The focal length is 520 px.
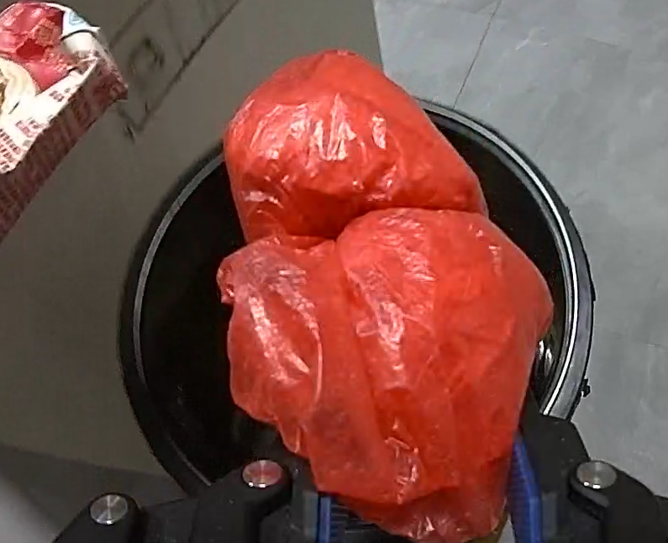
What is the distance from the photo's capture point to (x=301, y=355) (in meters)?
0.084

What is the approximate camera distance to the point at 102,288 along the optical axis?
388 mm

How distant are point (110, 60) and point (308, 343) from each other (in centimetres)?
9.6

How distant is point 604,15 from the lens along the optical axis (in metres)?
1.143

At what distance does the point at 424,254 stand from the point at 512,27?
1336 millimetres

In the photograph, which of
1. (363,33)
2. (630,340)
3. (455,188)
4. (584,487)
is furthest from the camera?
(630,340)

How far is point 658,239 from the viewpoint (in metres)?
0.875

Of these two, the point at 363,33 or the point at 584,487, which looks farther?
the point at 363,33

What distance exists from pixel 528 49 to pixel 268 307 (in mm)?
1286

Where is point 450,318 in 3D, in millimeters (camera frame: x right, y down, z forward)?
(19, 8, 84)

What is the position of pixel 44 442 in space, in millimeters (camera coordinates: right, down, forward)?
(-239, 138, 355)

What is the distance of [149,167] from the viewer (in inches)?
15.77

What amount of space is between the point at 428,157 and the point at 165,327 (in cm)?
22.8

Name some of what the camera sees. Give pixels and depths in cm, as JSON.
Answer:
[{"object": "bag", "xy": [377, 303], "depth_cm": 8.5}, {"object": "floor", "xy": [654, 85], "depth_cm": 102.0}]

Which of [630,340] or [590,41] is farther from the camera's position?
[590,41]

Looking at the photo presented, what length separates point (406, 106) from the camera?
0.359 feet

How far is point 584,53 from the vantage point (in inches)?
43.29

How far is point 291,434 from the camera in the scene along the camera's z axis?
0.273 ft
